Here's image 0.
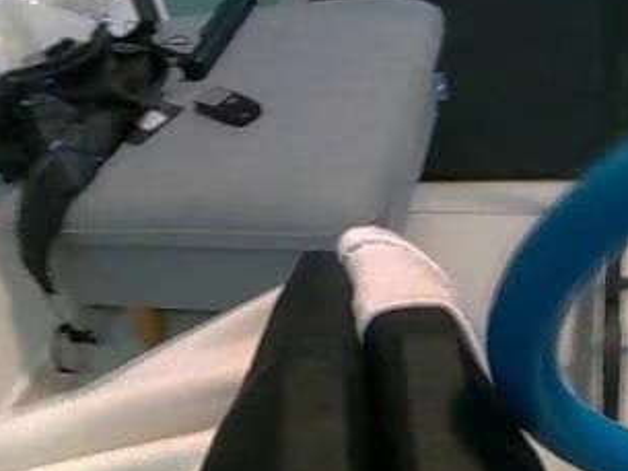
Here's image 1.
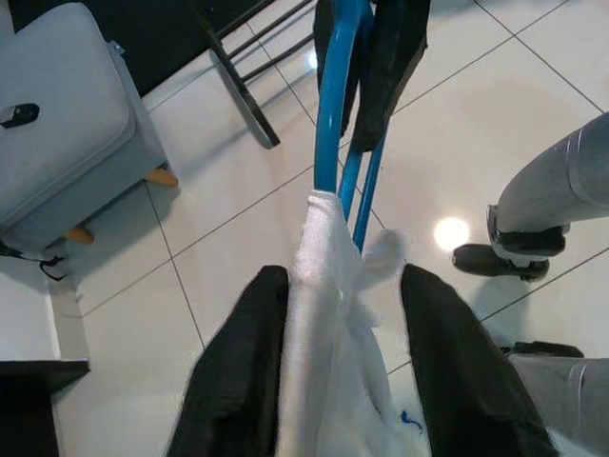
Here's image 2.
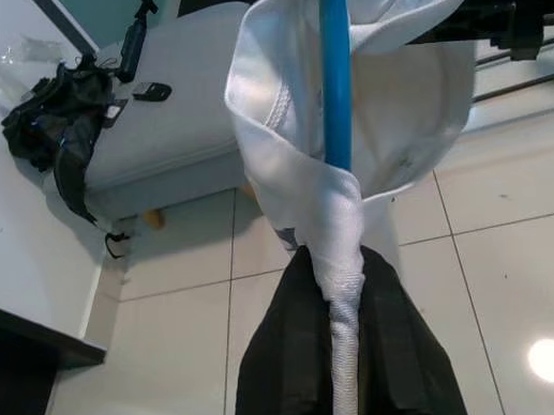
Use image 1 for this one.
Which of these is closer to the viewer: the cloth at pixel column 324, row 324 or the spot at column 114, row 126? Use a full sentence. In the comparison between the cloth at pixel column 324, row 324 and the spot at column 114, row 126, the closer to the camera is the cloth at pixel column 324, row 324.
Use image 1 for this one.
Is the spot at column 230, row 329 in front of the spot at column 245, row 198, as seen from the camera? yes
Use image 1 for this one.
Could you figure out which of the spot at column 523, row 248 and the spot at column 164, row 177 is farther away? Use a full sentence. Comparing the spot at column 523, row 248 with the spot at column 164, row 177, the object at greater depth is the spot at column 164, row 177.
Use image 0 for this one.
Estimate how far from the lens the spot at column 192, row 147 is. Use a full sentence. The distance between the lens and the spot at column 192, row 147 is 1034mm.
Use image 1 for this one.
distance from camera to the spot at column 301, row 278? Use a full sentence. The distance from the camera to the spot at column 301, row 278 is 82mm.
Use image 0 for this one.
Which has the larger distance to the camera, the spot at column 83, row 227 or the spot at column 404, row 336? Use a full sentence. Comparing the spot at column 83, row 227 with the spot at column 404, row 336, the object at greater depth is the spot at column 83, row 227.
